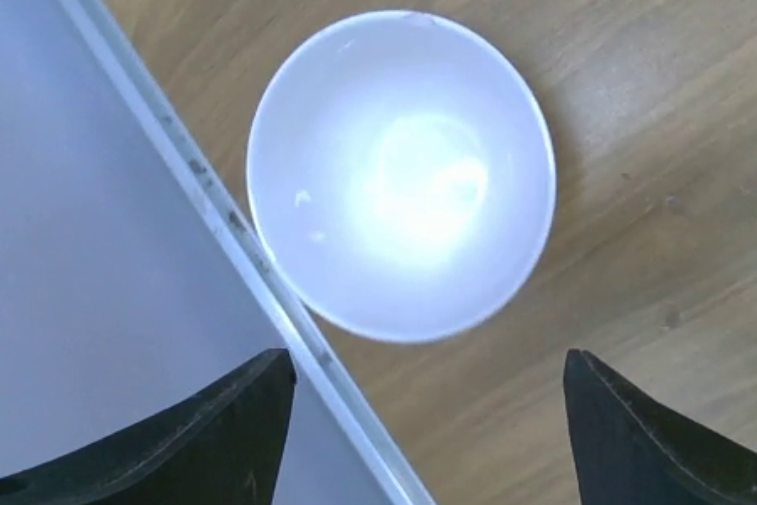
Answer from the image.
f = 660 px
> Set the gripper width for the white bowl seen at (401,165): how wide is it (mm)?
The white bowl seen at (401,165): about 115 millimetres.
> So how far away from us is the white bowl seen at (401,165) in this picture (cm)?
It's 29 centimetres away.
